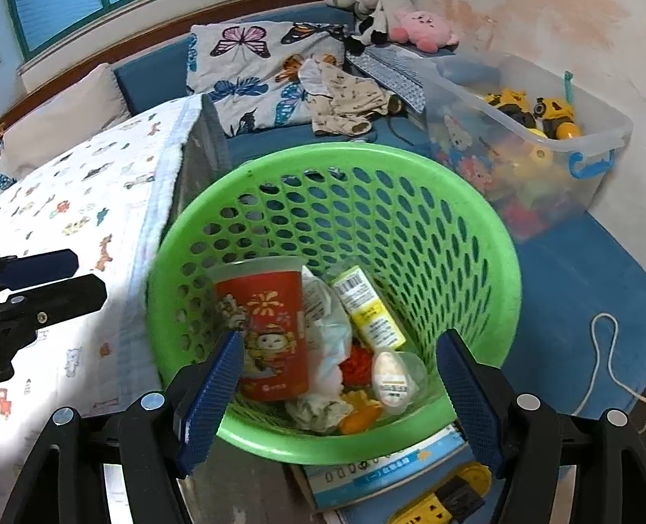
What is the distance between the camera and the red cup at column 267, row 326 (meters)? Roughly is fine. 0.26 meters.
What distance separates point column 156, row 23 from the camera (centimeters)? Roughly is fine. 134 centimeters.
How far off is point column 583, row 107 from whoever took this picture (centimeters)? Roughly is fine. 49 centimeters.
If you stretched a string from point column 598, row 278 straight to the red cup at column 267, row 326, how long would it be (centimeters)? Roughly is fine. 61 centimeters.
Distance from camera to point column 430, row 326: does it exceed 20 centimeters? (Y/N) Y.
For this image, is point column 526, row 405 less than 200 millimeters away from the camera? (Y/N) Y.
